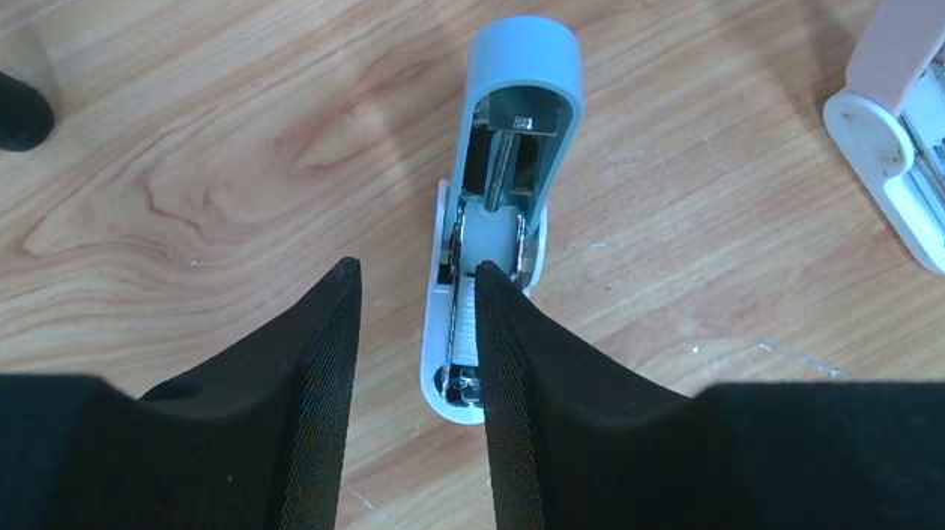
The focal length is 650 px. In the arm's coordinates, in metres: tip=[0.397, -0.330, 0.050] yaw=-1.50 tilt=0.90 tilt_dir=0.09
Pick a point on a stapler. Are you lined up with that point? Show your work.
Stapler: at (935, 6)
Going straight down, the gripper lands at: (419, 262)
Gap right in the image ≈ 0.101 m
Gap up in the image ≈ 0.056 m
Image right, in the arm's axes = (cos(yaw), sin(yaw)) = (cos(-1.50), sin(-1.50)) = (0.071, -0.997)
Image up, in the arm's axes = (-sin(yaw), cos(yaw)) = (0.997, 0.071)
Move = gap right × image right + gap up × image up = 0.101 × (0.071, -0.997) + 0.056 × (0.997, 0.071) = (0.063, -0.097) m
New position = tip + move = (0.397, -0.330) + (0.063, -0.097) = (0.460, -0.427) m
Length of the move = √(0.063² + (-0.097)²) = 0.116 m
Lined up (within 0.02 m)? 0.116 ≥ 0.02, so no
